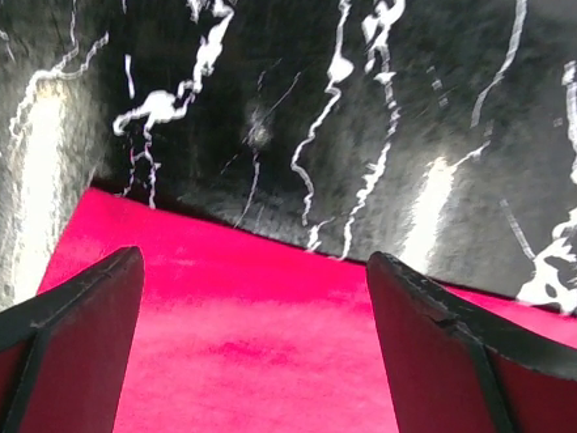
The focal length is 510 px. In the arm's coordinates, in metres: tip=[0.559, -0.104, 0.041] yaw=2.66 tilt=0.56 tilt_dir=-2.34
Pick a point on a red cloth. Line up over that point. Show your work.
Red cloth: pixel (255, 400)
Where the gripper would land: (244, 233)
Gap right in the picture ≈ 0.005 m
Gap up in the picture ≈ -0.072 m
Picture right, in the arm's axes = (cos(yaw), sin(yaw)) = (cos(2.66), sin(2.66)) = (-0.886, 0.463)
Picture up, in the arm's axes = (-sin(yaw), cos(yaw)) = (-0.463, -0.886)
Move = gap right × picture right + gap up × picture up = 0.005 × (-0.886, 0.463) + (-0.072) × (-0.463, -0.886) = (0.029, 0.066) m
New position = tip + move = (0.559, -0.104) + (0.029, 0.066) = (0.588, -0.038) m
Distance to move = √(0.029² + 0.066²) = 0.072 m
Lined up to begin with (within 0.02 m)? 0.072 ≥ 0.02, so no
